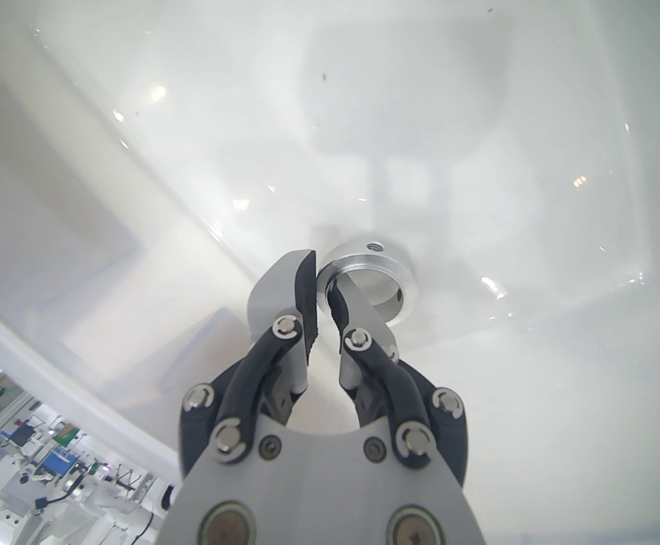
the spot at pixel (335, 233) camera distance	13 cm
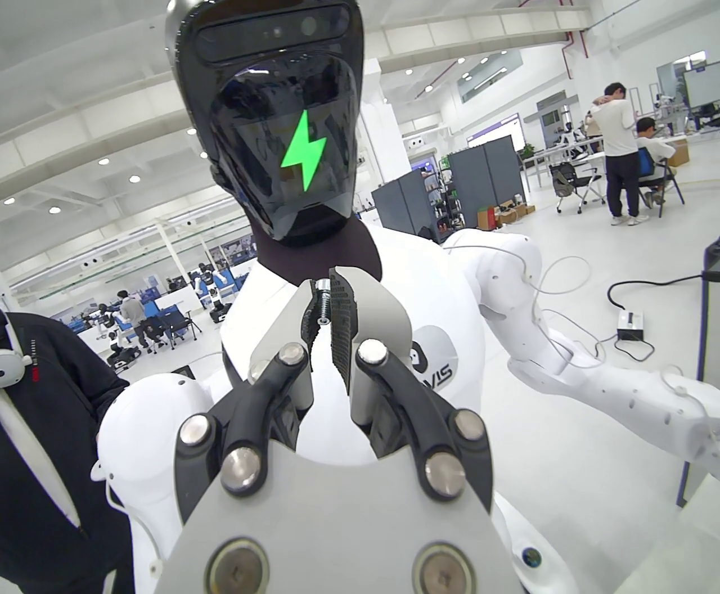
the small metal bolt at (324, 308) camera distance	13 cm
